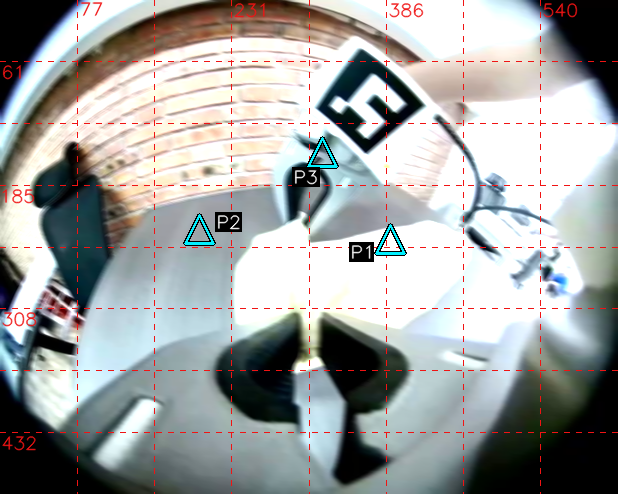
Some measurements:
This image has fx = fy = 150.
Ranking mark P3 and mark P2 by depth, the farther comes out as mark P2.
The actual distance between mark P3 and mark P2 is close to 35.7 cm.
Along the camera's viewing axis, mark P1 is 33.9 cm out.
